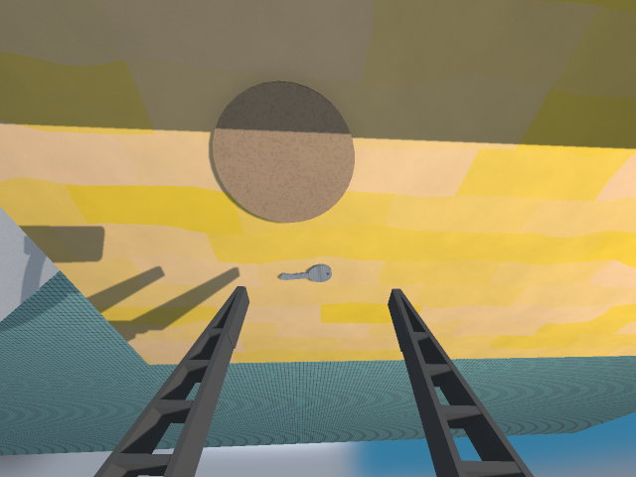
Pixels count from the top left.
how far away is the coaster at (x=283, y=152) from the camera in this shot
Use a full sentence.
The distance between the lens and the coaster at (x=283, y=152) is 14.8 centimetres.
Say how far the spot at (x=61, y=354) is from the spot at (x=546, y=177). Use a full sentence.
The direct distance between the spot at (x=61, y=354) and the spot at (x=546, y=177) works out to 251.2 centimetres.
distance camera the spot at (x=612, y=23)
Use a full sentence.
The distance from the camera to the spot at (x=612, y=23) comes out to 11.8 centimetres.
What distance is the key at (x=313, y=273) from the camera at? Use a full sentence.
From the viewpoint of this photo, the key at (x=313, y=273) is 22.1 centimetres away.
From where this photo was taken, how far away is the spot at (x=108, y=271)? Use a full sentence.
The camera sees the spot at (x=108, y=271) at a depth of 21.4 centimetres.
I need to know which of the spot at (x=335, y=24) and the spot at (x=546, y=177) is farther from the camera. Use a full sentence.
Depth comparison of the spot at (x=335, y=24) and the spot at (x=546, y=177): the farther is the spot at (x=546, y=177).
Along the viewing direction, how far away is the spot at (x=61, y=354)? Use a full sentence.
In this image, the depth of the spot at (x=61, y=354) is roughly 155.9 centimetres.
